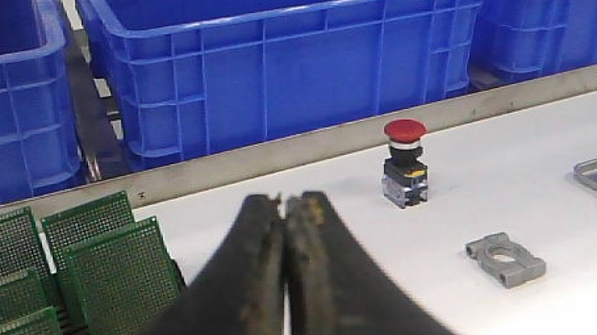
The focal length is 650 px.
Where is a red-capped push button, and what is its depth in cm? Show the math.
Pixel: (405, 130)
Opposite edges: (384, 131), (426, 131)
Span in the image = 426 − 384 = 42 px
Real span ≈ 3.7 cm
Distance = focal length × real span / span in the image = 650 × 3.7 / 42 = 57.3 cm
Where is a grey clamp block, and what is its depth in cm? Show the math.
Pixel: (516, 266)
Opposite edges: (481, 239), (532, 279)
Span in the image = √((532 − 481)² + (279 − 239)²) = 65 px
Real span ≈ 5.2 cm
Distance = focal length × real span / span in the image = 650 × 5.2 / 65 = 52.0 cm
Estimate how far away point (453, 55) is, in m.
0.72
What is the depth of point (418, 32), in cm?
68.5
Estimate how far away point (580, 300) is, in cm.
47.7
